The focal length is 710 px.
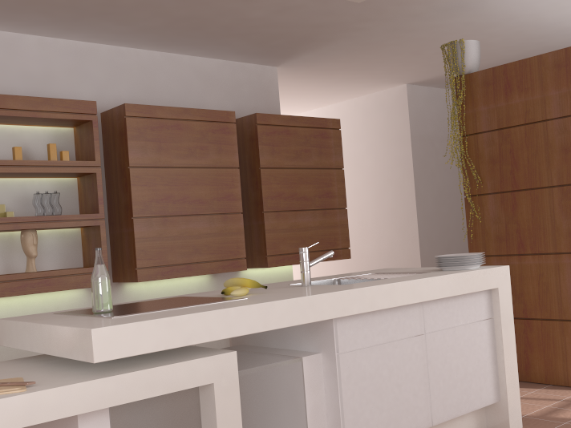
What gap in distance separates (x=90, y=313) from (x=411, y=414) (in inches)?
54.5

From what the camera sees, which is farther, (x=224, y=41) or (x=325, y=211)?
(x=325, y=211)

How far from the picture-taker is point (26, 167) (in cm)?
439

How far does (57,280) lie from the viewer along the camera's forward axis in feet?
14.6

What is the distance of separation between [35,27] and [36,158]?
2.76 feet

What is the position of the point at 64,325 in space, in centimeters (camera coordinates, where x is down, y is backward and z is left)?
(35, -224, 68)

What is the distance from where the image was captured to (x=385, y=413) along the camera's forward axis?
9.43ft

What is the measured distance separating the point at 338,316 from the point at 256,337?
573 millimetres

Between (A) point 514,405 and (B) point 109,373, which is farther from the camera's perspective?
(A) point 514,405

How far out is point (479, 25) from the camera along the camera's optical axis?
5.29 metres

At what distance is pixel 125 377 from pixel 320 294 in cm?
80

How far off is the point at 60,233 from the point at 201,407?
2690mm

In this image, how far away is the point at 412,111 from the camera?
23.9ft

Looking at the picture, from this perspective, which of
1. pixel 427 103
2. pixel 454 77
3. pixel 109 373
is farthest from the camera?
pixel 427 103

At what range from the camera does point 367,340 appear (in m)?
2.84

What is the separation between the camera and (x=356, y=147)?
25.7 feet

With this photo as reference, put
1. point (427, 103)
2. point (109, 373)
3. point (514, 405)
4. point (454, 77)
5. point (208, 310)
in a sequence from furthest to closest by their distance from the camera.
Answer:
point (427, 103), point (454, 77), point (514, 405), point (208, 310), point (109, 373)

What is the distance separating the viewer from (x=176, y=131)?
505 cm

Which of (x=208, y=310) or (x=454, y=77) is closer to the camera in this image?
(x=208, y=310)

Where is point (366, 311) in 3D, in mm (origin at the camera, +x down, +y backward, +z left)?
(386, -2797, -322)

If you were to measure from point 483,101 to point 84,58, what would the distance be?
9.04ft

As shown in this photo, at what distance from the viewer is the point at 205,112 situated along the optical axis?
17.1 ft

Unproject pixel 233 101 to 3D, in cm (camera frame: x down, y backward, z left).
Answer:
(-92, -585, 42)
